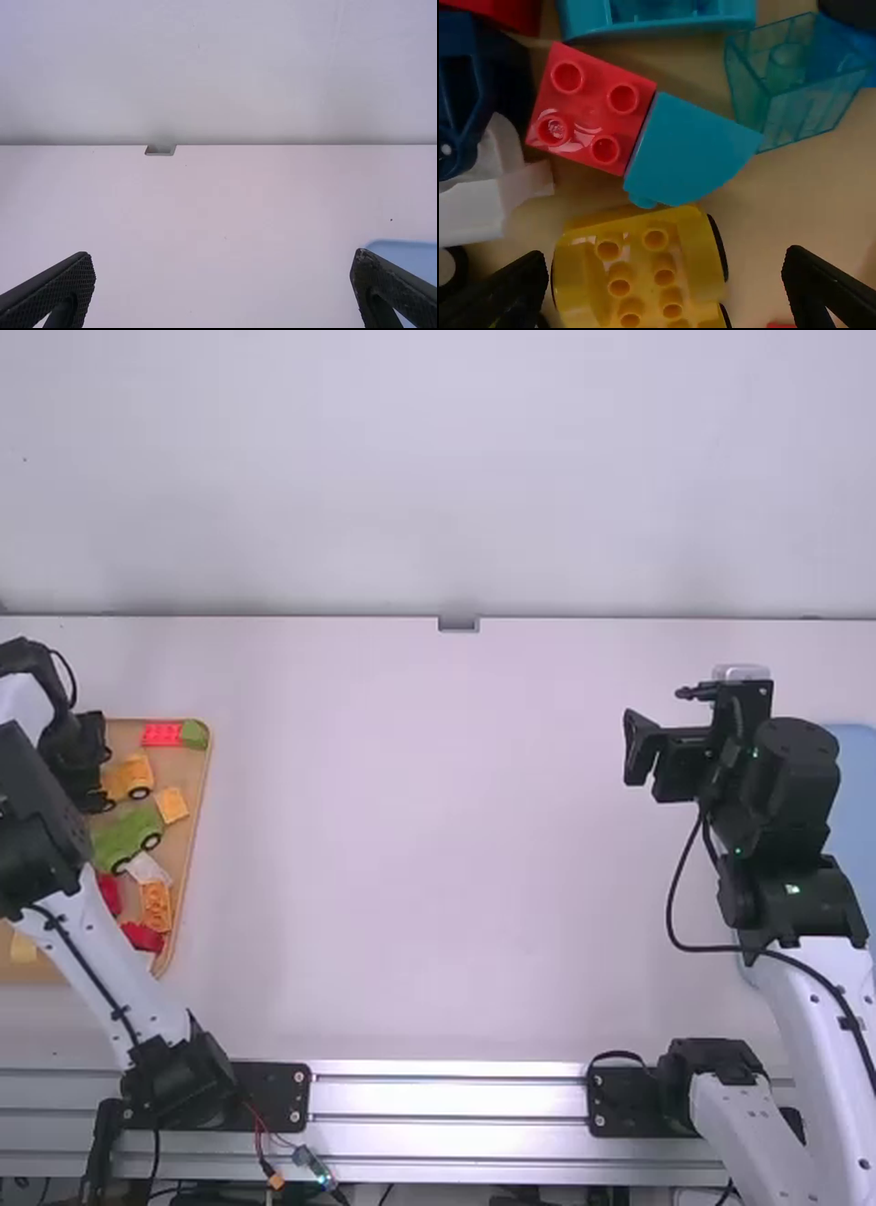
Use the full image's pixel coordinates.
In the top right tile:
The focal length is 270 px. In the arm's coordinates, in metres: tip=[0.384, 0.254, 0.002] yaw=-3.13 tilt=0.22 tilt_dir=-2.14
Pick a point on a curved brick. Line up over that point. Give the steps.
Curved brick: pixel (689, 150)
Going straight down, the gripper lands at: (664, 263)
Gap right in the image ≈ 0.007 m
Gap up in the image ≈ 0.042 m
Image right, in the arm's axes = (cos(yaw), sin(yaw)) = (cos(-3.13), sin(-3.13)) = (-1.000, -0.012)
Image up, in the arm's axes = (-sin(yaw), cos(yaw)) = (0.012, -1.000)
Move = gap right × image right + gap up × image up = 0.007 × (-1.000, -0.012) + 0.042 × (0.012, -1.000) = (-0.006, -0.042) m
Target = tip + move = (0.384, 0.254) + (-0.006, -0.042) = (0.378, 0.212) m
Length of the move = √((-0.006)² + (-0.042)²) = 0.042 m
Lined up already (within 0.02 m)? 0.042 ≥ 0.02, so no
